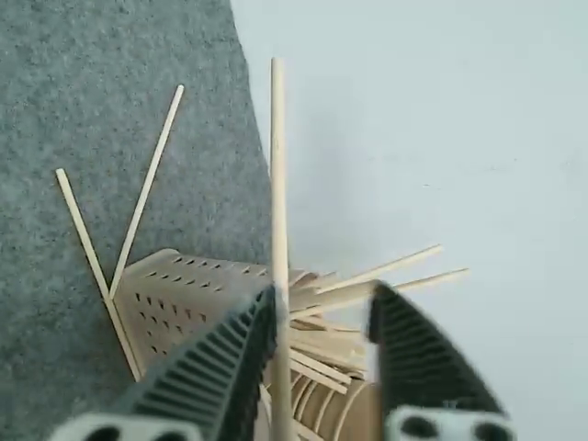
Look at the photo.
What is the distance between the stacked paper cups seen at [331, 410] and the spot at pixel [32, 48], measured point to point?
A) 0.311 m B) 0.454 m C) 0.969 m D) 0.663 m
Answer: A
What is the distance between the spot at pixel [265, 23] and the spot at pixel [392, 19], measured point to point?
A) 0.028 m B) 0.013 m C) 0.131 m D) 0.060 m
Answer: C
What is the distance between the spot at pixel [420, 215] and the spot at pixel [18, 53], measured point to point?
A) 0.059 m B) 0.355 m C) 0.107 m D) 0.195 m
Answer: B
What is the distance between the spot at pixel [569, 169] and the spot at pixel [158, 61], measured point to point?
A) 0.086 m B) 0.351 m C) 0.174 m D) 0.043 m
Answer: B
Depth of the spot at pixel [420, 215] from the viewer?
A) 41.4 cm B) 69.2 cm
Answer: A
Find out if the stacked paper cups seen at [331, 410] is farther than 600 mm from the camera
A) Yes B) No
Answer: B
